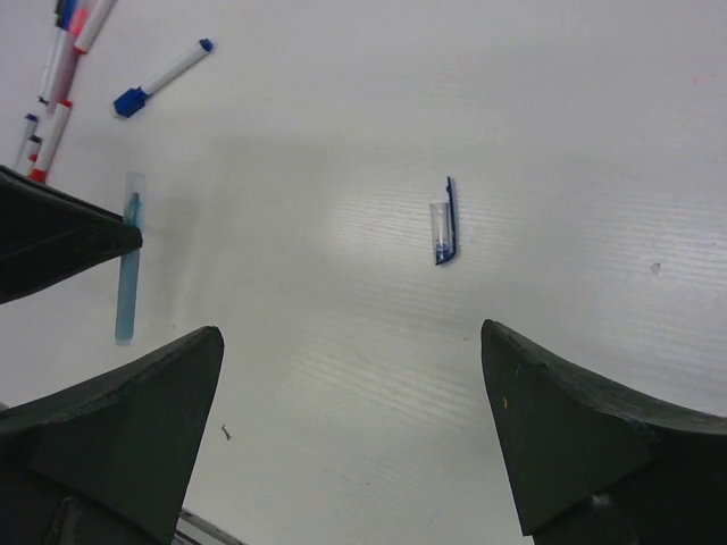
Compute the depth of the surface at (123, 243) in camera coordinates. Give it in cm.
27.8
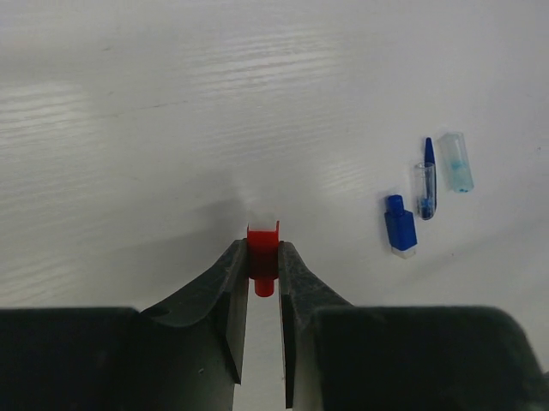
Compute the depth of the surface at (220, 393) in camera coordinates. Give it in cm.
7.7
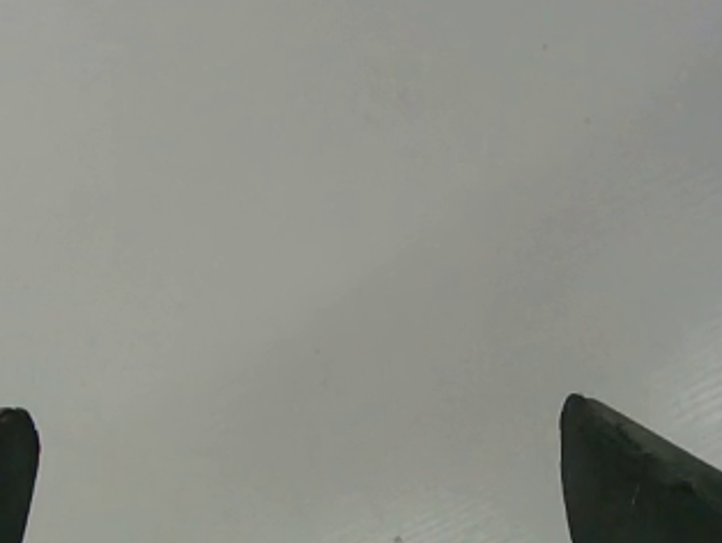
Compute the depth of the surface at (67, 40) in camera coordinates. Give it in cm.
50.7
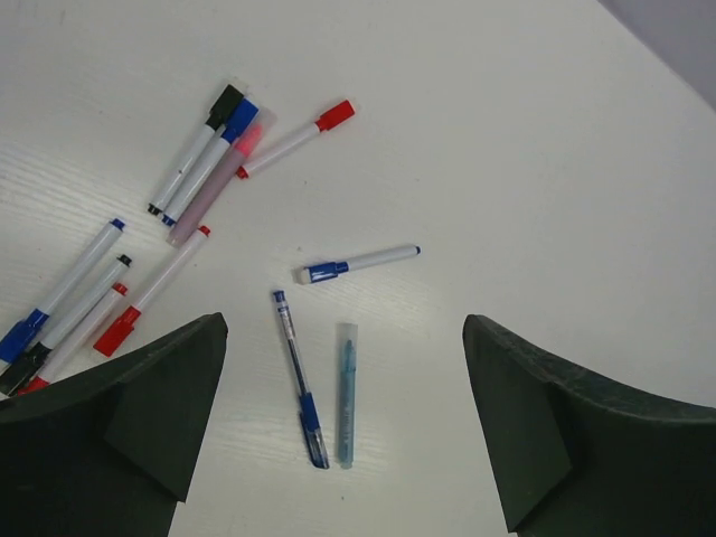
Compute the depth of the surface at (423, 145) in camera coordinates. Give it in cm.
38.3
